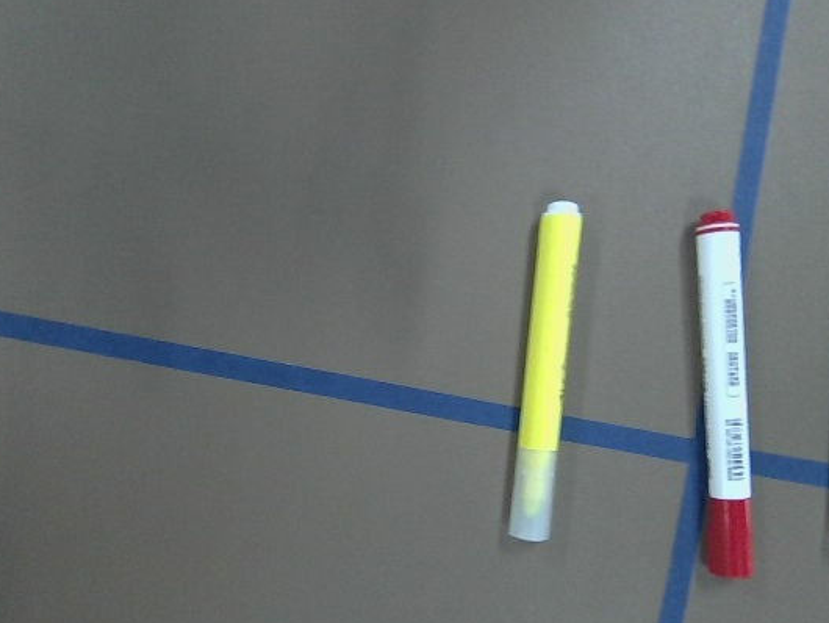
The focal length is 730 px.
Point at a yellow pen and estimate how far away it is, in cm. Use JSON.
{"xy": [559, 244], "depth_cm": 28.3}
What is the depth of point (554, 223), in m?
0.28
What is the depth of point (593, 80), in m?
0.30
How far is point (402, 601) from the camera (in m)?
0.29
